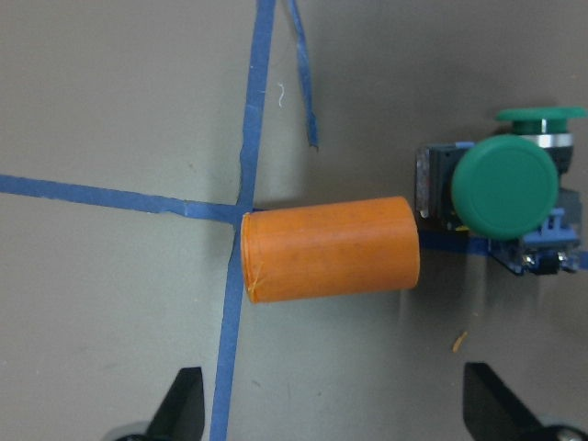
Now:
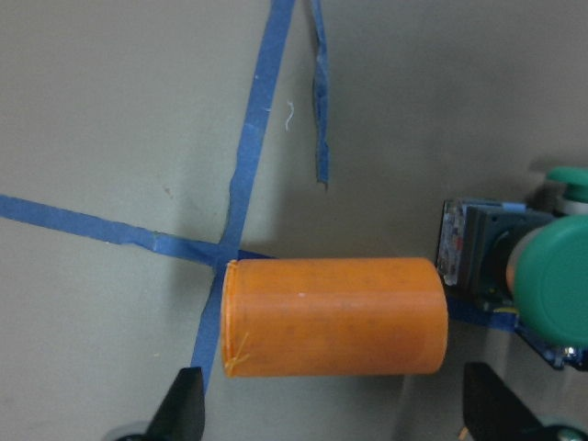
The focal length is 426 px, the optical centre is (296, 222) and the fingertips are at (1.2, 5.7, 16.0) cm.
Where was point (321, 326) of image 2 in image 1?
[318, 252]
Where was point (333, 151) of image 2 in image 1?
[319, 119]
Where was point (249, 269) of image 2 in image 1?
[259, 217]
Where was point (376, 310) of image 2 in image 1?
[360, 236]
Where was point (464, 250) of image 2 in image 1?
[430, 185]
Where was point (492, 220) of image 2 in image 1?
[446, 155]
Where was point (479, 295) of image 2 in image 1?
[442, 218]
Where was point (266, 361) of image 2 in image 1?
[279, 283]
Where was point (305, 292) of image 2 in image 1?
[304, 228]
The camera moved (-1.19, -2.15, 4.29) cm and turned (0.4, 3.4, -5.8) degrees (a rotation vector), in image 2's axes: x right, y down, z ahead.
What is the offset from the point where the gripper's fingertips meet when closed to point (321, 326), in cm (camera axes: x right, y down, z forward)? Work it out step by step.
Match in image 1: (318, 252)
Lens distortion: small
With the camera's turn undone = (318, 252) rotated by (-0.4, -3.4, 5.8) degrees = (289, 256)
Parallax in y = 256 - 326 = -70 px
Pixels from centre = 256 - 222 = 34 px
Depth = (focal length · move down - pixels from centre · move ahead) / parallax = (426 · (-2.15) - 34 · 4.29) / (-70) = (-915.9 - 145.86) / (-70) = -1061.76 / (-70) = 15.2 cm
Right of the camera = (x - centre x) · depth / focal length = (321 - 296) · 15.2 / 426 = 0.9 cm
Down from the camera = (y - centre y) · depth / focal length = (326 - 222) · 15.2 / 426 = 3.7 cm
Offset = (right, down, depth) - fingertips = (0.9, 3.7, 15.2) - (1.2, 5.7, 16.0) = (-0.3, -2.0, -0.8) cm
Would the fingertips close on that exact spot? no
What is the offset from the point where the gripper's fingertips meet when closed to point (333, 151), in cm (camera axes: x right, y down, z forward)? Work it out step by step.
Match in image 1: (319, 119)
Lens distortion: small
With the camera's turn undone = (319, 119) rotated by (-0.4, -3.4, 5.8) degrees = (304, 124)
Parallax in x = 304 - 333 = -29 px
Pixels from centre = 304 - 296 = 8 px
Depth = (focal length · move right - pixels from centre · move ahead) / parallax = (426 · (-1.19) - 8 · 4.29) / (-29) = (-506.94 - 34.32) / (-29) = -541.26 / (-29) = 18.7 cm
Right of the camera = (x - centre x) · depth / focal length = (333 - 296) · 18.7 / 426 = 1.6 cm
Down from the camera = (y - centre y) · depth / focal length = (151 - 222) · 18.7 / 426 = -3.1 cm
Offset = (right, down, depth) - fingertips = (1.6, -3.1, 18.7) - (1.2, 5.7, 16.0) = (0.4, -8.8, 2.7) cm
Would the fingertips close on that exact spot? no
